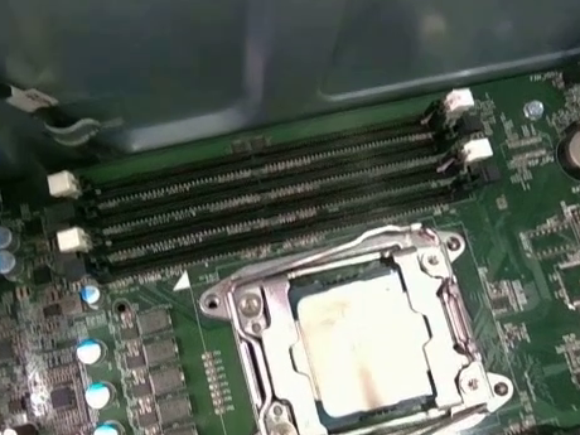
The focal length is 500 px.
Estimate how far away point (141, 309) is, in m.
0.179
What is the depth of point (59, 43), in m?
0.132
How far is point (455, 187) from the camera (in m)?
0.189
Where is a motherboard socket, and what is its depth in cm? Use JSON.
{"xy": [264, 368], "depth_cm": 17.3}
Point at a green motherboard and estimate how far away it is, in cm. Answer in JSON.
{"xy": [227, 406], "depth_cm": 17.5}
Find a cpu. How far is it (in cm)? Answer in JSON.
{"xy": [365, 342], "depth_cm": 17.4}
